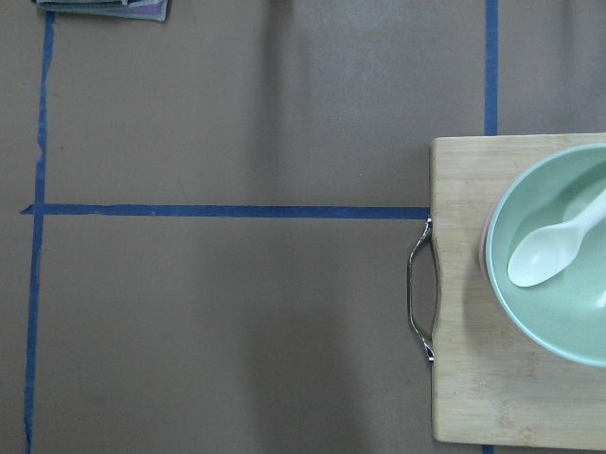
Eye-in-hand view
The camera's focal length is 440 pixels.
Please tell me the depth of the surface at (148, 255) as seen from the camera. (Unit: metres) 0.394 metres
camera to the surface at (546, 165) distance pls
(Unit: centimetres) 27.8 centimetres
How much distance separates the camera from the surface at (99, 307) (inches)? 15.7 inches
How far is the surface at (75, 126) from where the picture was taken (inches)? 16.1 inches
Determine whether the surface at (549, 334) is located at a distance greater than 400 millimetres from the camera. nope
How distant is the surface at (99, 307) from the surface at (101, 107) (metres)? 0.185 metres
